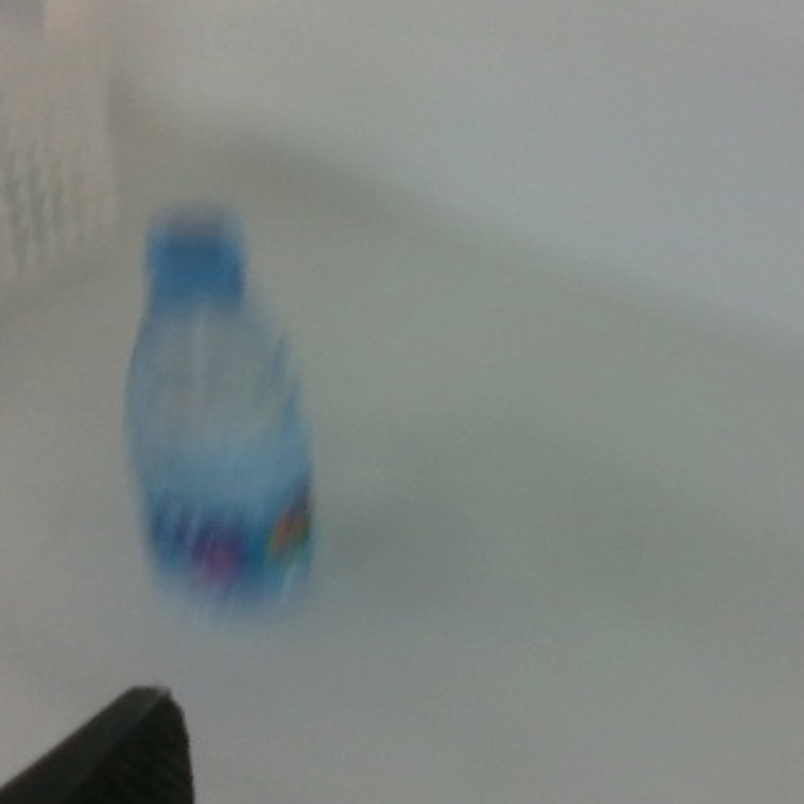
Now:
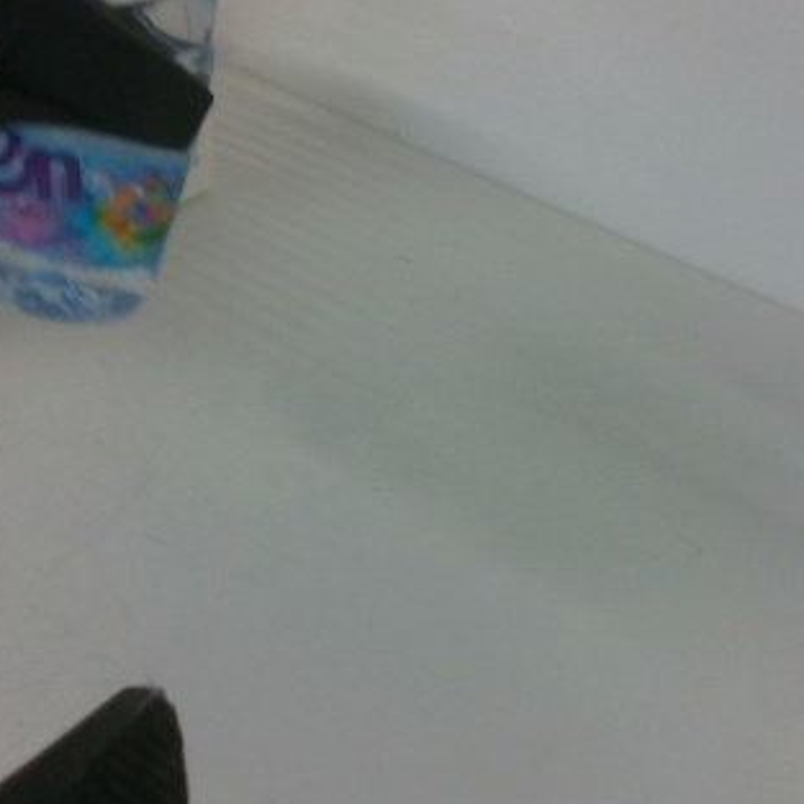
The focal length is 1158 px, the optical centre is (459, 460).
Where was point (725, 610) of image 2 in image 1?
[662, 636]
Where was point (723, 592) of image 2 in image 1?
[659, 618]
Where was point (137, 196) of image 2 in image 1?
moved
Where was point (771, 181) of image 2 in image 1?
[693, 195]
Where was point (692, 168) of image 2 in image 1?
[613, 184]
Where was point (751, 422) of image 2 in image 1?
[682, 440]
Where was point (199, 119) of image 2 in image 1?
moved
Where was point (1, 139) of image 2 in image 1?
moved
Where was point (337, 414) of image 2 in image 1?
hidden
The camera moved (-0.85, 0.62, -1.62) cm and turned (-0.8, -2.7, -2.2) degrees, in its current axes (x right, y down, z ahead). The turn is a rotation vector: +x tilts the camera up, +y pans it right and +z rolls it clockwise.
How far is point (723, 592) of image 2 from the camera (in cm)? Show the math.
In image 1: (659, 618)
Lens distortion: small
Without the rotation = (659, 618) rotated by (0.8, 2.7, 2.2) degrees = (709, 612)
Shift in y = 612 − 592 = 20 px
Pixels from centre = 612 − 460 = 152 px
Depth = (focal length × move down − pixels from centre × move ahead) / shift = (1158 × 0.62 − 152 × (-1.62)) / 20 = (717.96 − (-246.24)) / 20 = 964.2 / 20 = 48.2 cm
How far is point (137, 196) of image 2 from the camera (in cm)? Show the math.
In image 1: it moved, so can't triangulate
Depth ≈ 33.7 cm
